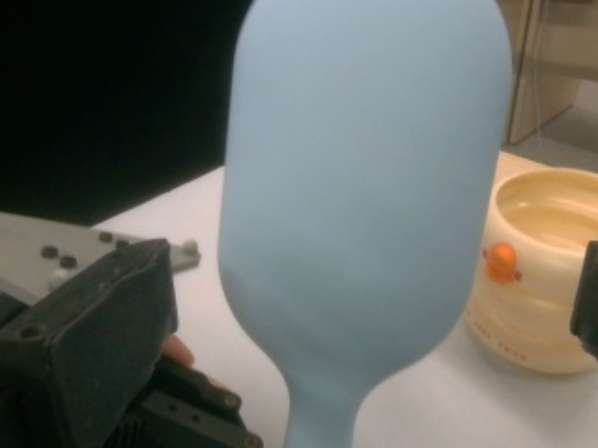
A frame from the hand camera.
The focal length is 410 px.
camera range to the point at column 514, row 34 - 1.500 m
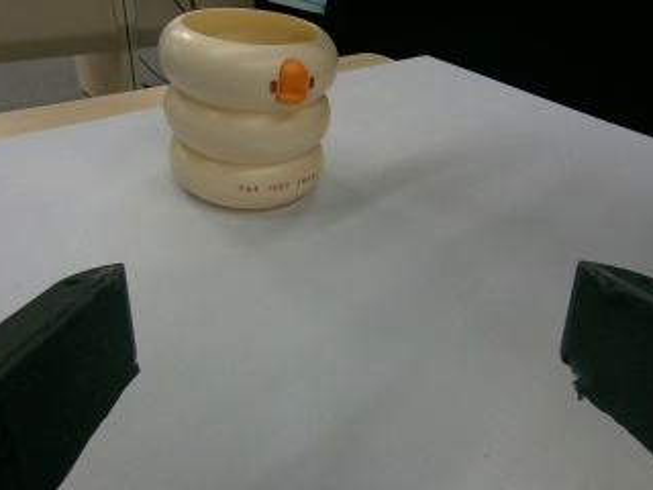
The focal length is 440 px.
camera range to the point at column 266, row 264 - 0.247 m
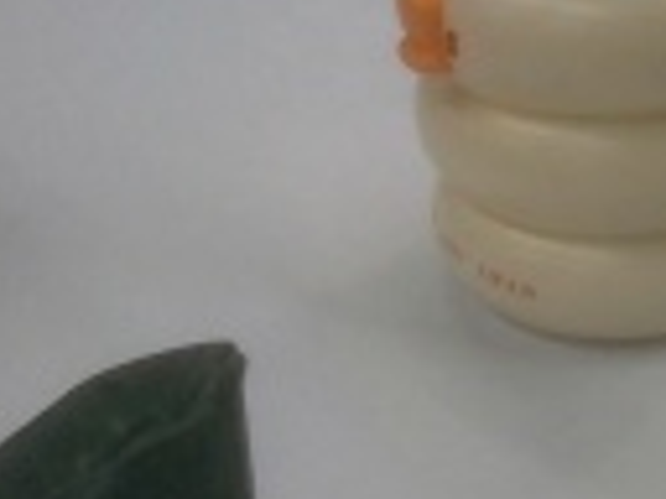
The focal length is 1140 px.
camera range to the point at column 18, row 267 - 0.370 m
